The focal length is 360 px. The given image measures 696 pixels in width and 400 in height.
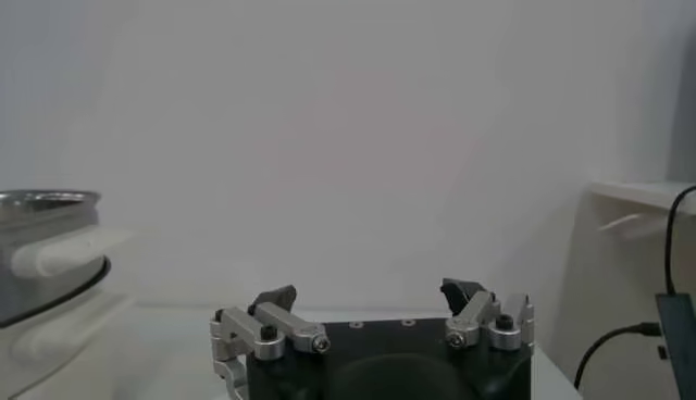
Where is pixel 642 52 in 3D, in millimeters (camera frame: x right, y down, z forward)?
(456, -241, 555)

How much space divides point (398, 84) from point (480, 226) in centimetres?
27.3

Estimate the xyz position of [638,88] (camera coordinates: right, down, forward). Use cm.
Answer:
(45.9, -18.8, 56.5)

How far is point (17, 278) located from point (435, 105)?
0.54 m

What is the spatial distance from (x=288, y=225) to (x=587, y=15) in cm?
57.6

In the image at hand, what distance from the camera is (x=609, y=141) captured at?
581 mm

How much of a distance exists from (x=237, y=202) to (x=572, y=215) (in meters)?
0.57

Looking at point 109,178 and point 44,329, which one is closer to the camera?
point 44,329

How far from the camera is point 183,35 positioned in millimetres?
561

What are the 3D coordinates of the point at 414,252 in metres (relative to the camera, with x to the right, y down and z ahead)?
(0.110, 0.079, 0.616)

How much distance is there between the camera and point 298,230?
2.007 ft

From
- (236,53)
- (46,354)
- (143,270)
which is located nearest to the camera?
(46,354)

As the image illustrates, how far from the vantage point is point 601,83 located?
0.56 metres

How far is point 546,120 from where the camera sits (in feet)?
1.89

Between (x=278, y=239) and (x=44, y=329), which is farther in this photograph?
(x=278, y=239)

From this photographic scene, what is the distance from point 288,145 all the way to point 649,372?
66.9 cm

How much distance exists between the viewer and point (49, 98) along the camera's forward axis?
1.903 feet

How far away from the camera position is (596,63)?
0.56m

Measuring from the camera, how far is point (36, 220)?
27.7 cm

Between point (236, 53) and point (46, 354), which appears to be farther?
point (236, 53)

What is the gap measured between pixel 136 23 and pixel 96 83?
117 millimetres

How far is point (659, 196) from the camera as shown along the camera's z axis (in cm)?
44.9

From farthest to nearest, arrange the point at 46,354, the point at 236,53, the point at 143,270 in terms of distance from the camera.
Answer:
the point at 143,270 → the point at 236,53 → the point at 46,354
